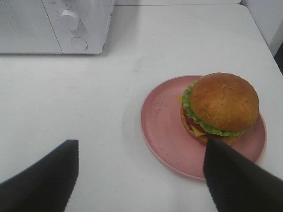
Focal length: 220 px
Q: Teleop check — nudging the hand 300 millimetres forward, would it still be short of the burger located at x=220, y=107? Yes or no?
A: no
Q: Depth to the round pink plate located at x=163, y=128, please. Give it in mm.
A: The z-distance from the camera to the round pink plate located at x=163, y=128 is 392 millimetres.
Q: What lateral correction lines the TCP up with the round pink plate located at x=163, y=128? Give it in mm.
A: Measured left/right from the fingertips, the round pink plate located at x=163, y=128 sits 45 millimetres to the right.
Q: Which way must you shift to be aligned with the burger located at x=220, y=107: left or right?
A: The burger located at x=220, y=107 is positioned to the gripper's right.
